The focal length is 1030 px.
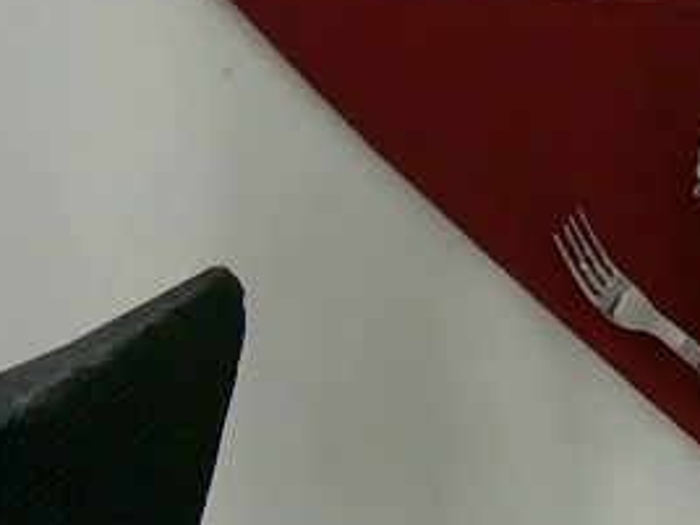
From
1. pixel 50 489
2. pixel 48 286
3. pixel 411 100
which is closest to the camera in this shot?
pixel 50 489

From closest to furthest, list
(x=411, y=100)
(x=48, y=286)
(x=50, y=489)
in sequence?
(x=50, y=489)
(x=48, y=286)
(x=411, y=100)

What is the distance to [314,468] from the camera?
0.48m

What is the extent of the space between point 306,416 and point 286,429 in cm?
1.1

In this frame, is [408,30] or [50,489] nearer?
[50,489]

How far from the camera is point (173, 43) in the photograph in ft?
1.73

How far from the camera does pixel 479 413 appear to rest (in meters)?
0.50

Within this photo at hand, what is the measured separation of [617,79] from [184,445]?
47.3 cm

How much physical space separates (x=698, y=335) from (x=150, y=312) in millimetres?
448

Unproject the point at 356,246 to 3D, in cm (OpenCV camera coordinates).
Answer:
(0.4, -0.8, 51.4)

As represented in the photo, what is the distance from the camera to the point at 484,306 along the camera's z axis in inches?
20.28

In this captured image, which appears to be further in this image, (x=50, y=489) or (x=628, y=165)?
(x=628, y=165)

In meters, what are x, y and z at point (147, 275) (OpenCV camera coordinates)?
(-0.090, 0.004, 0.497)

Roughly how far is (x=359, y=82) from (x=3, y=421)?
45.1 cm

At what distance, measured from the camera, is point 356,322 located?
0.50 metres

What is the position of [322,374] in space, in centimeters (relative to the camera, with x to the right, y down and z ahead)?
(-1.1, 5.1, 49.6)

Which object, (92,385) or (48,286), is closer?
(92,385)

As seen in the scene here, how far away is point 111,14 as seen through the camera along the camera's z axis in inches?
20.76

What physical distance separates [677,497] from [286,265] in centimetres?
22.4

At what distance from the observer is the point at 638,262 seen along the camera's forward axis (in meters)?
0.53

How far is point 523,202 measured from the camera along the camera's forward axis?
531mm

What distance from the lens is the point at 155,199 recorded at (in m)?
0.51

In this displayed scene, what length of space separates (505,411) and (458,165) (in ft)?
0.41
